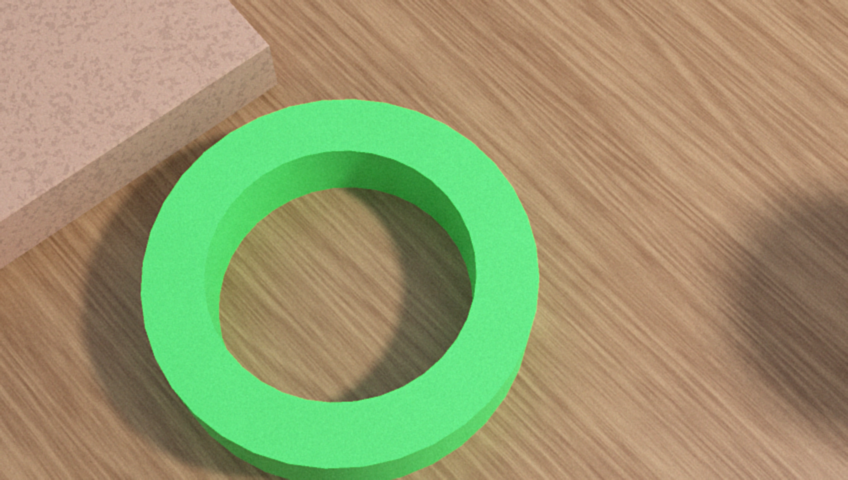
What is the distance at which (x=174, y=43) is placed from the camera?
13.19 inches

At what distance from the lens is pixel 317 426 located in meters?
0.286

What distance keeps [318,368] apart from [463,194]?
0.216 ft

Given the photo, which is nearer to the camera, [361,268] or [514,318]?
[514,318]

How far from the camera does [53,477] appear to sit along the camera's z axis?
0.304m

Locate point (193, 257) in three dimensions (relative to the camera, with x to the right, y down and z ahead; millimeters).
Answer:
(-65, 5, 306)

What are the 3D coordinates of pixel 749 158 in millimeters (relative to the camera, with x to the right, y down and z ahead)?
(103, -26, 346)

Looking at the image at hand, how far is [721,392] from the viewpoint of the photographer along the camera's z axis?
315 mm

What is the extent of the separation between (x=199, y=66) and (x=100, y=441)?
115 mm

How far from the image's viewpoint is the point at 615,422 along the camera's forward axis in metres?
0.311

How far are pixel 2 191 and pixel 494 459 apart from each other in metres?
0.161

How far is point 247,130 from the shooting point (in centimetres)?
32.2

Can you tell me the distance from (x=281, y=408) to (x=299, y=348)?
34 millimetres

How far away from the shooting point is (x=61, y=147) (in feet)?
1.050

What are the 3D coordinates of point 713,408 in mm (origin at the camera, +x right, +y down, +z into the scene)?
(83, 48, 313)

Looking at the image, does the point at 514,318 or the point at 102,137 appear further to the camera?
the point at 102,137

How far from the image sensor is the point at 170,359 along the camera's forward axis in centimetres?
29.3

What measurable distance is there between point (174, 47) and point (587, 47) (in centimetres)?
13.4

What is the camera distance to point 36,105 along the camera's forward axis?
1.069 ft

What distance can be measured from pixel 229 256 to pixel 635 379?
0.126 m
